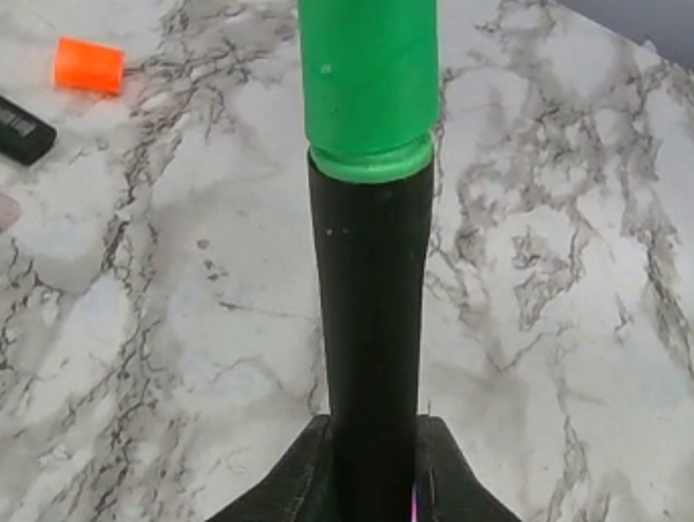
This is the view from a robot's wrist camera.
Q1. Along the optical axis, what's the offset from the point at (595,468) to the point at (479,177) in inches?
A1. That's about 4.3 in.

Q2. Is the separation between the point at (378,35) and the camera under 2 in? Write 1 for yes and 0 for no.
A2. 0

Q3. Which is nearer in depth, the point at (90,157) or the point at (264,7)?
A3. The point at (90,157) is the nearer one.

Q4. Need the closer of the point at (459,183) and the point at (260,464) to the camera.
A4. The point at (260,464), it seems.

